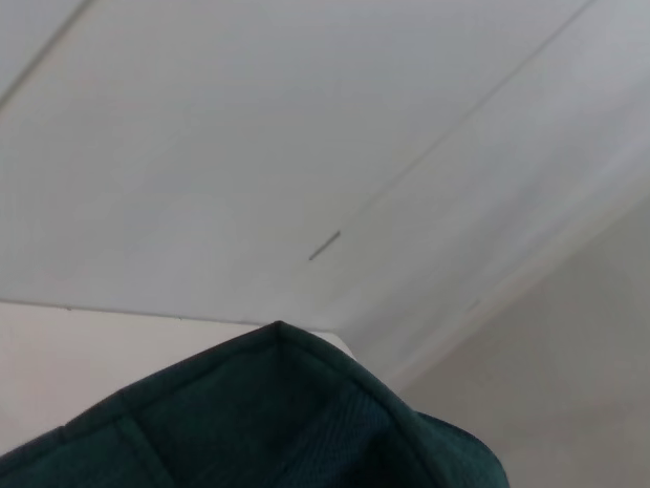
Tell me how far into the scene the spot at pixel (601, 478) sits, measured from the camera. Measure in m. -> 1.585
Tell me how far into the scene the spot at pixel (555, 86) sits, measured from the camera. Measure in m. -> 0.668
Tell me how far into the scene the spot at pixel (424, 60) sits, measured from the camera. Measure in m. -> 0.482
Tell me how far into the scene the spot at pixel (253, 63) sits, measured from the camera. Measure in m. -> 0.376
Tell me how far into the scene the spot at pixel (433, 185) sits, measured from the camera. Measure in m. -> 0.686
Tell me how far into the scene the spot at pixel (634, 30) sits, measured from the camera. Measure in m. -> 0.678
